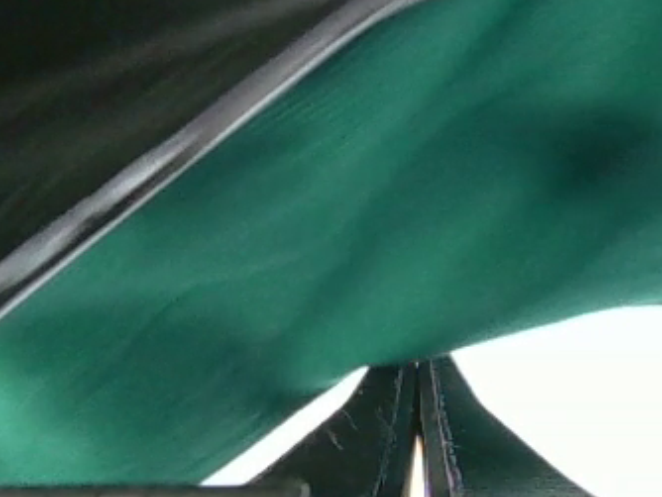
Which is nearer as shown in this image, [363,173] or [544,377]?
[363,173]

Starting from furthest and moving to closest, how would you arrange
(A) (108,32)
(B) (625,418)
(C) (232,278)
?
(B) (625,418) > (C) (232,278) > (A) (108,32)

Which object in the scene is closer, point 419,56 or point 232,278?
point 419,56

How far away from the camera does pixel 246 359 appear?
111 mm

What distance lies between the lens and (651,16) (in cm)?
7.3

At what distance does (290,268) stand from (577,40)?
0.045 meters

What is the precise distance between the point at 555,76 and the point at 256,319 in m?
0.051

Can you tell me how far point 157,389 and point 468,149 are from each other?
55mm

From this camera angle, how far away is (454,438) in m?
0.093

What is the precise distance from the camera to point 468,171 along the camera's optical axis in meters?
0.090

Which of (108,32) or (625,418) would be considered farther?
(625,418)

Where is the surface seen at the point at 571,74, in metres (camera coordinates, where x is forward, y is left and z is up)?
(0.079, -0.025, 0.018)

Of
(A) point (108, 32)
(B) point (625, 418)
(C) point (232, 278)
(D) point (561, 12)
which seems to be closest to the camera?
(A) point (108, 32)

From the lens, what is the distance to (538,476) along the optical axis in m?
0.081

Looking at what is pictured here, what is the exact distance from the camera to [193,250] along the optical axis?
0.313ft

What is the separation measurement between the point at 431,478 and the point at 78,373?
0.160 feet

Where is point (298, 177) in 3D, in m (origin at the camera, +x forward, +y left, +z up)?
(0.091, 0.004, 0.008)

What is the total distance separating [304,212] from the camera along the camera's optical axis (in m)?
0.095

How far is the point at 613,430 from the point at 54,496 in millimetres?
206

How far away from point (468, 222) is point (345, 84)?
2.4 cm

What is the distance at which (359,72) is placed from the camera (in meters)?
0.081

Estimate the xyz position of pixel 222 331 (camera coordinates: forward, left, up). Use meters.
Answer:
(0.107, 0.014, -0.011)

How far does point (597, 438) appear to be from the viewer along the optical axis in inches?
8.65
